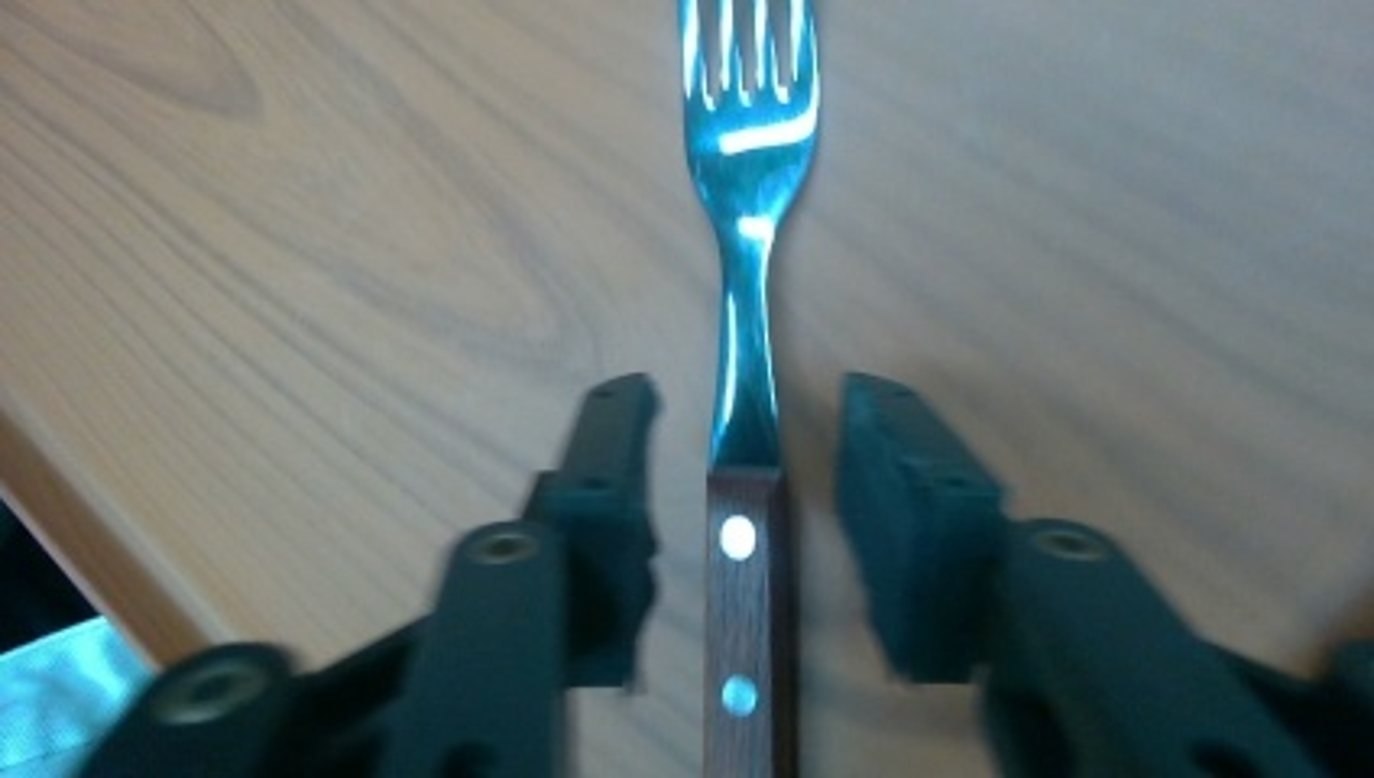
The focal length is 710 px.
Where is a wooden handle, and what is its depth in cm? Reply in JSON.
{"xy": [750, 656], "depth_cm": 9.5}
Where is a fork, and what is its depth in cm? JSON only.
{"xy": [750, 105], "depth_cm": 12.2}
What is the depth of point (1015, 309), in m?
0.11
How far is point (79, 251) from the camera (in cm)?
18.1
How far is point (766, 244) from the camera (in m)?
0.12
